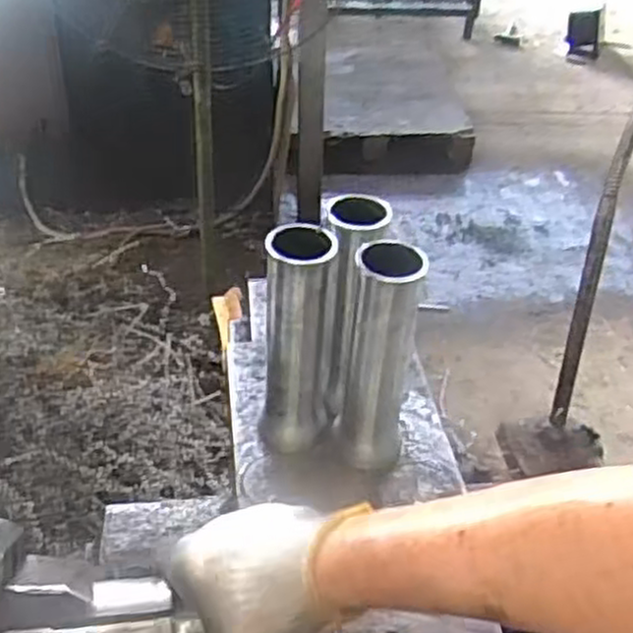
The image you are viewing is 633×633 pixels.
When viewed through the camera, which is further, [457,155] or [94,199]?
[457,155]

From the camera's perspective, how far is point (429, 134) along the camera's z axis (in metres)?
2.62

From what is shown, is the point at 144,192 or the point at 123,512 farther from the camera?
the point at 144,192

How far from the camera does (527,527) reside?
0.32 meters

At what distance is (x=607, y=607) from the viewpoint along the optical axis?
30.5 cm

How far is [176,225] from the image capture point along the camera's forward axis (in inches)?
92.34

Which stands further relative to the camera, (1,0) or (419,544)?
(1,0)

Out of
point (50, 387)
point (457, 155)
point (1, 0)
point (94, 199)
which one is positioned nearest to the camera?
point (50, 387)

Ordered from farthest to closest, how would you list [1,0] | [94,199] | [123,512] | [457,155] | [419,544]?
[457,155]
[94,199]
[1,0]
[123,512]
[419,544]

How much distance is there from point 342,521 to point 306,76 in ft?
6.16

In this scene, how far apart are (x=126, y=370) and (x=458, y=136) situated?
147.6 cm

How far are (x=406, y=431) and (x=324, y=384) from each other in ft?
0.27

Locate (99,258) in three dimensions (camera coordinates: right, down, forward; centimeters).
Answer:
(-59.9, -16.1, 214.5)

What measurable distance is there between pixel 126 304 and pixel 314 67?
2.633ft

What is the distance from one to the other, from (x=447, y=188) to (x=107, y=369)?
1387mm

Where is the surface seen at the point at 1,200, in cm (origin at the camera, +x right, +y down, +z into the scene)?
(-96.8, -35.8, 238.4)

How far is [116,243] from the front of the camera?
7.428 ft

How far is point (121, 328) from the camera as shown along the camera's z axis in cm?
190.0

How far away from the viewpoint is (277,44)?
2072 millimetres

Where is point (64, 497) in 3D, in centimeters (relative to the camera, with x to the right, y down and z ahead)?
(-48.7, 35.0, 148.8)

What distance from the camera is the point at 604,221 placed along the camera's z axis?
662 mm

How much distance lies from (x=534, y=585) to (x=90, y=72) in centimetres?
213.0

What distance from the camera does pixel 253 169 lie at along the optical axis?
2286mm
